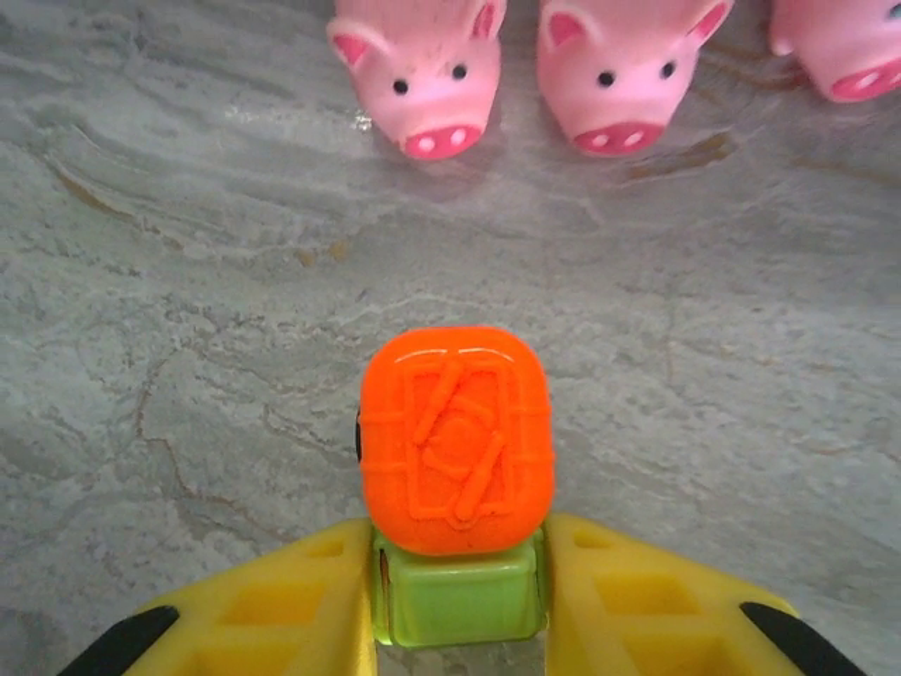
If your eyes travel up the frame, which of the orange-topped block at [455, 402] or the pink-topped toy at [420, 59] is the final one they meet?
The pink-topped toy.
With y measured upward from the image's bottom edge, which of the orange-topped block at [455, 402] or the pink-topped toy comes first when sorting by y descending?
The pink-topped toy.
